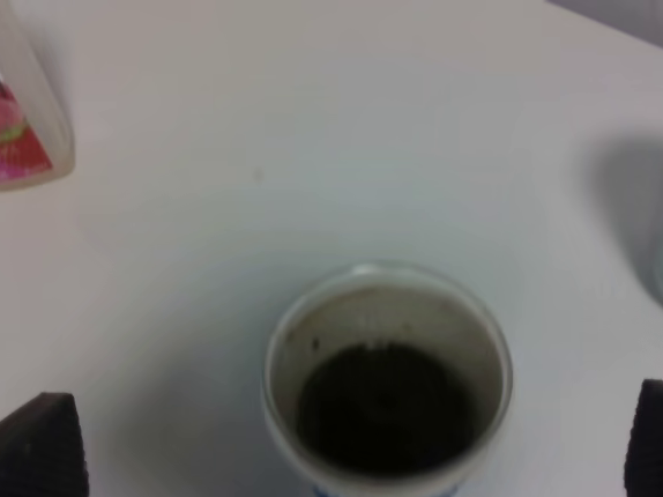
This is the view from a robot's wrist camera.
<question>Would light from a torch held at the bottle @ [21, 145] have to travel left or right across the picture to reach the cup?</question>
<answer>right</answer>
<question>A robot computes the horizontal offset from the cup to the bottle @ [21, 145] in image pixels, with x increasing rightward. Is that offset positive or negative?</question>
<answer>negative</answer>
<question>If y increases upward from the bottom of the image, is the y of the bottle @ [21, 145] minus the y of the cup positive or negative?</question>
<answer>positive</answer>
